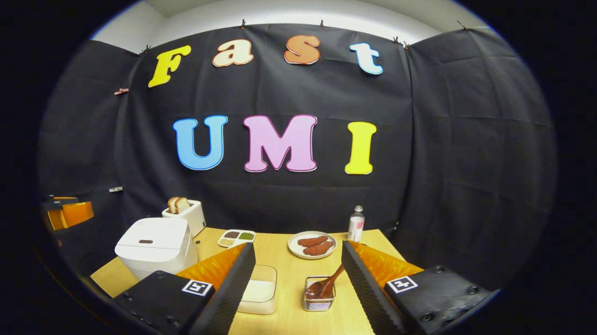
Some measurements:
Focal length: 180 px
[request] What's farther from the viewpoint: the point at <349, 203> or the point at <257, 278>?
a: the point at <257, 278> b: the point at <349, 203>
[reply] b
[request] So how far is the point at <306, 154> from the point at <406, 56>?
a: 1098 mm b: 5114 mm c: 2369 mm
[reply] a
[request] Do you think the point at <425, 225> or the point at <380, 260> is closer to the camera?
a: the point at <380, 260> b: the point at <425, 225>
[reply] a
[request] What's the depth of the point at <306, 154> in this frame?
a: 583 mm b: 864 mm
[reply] b
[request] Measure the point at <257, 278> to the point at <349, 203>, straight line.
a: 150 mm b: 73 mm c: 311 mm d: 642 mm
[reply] d
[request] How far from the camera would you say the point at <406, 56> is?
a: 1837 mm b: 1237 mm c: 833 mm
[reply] c
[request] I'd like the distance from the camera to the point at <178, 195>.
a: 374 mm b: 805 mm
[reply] b
